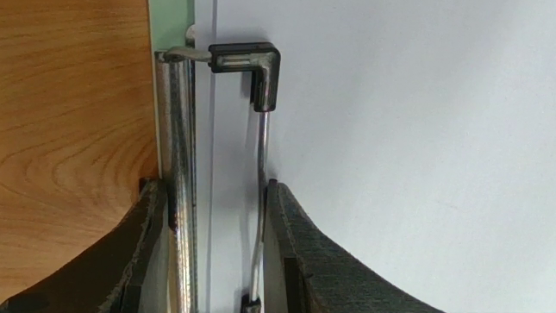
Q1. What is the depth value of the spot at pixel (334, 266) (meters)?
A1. 0.094 meters

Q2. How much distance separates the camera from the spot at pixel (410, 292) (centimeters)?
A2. 22.1 centimeters

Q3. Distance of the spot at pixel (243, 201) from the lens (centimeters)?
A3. 16.0 centimeters

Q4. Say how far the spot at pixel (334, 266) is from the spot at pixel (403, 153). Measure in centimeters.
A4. 9.0 centimeters

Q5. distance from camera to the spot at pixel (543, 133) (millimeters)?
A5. 197 millimeters

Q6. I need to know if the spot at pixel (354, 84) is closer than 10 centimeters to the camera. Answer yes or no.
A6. no

